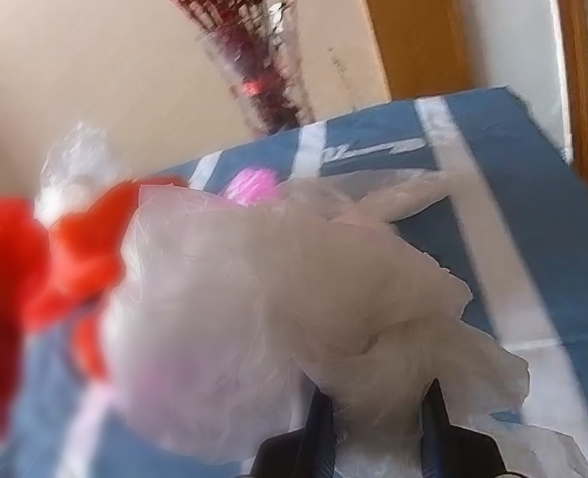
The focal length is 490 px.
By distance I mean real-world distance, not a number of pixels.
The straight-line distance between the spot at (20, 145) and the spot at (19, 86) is six inches.
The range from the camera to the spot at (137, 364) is four inches.
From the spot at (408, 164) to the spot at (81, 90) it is thirty-three inches.
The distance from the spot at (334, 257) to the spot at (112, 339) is two inches.
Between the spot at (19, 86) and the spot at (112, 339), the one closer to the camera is the spot at (112, 339).
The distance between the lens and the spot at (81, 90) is thirty-eight inches.
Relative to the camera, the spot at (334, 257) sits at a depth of four inches.
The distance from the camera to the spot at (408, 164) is sixteen inches.
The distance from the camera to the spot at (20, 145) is forty-one inches.
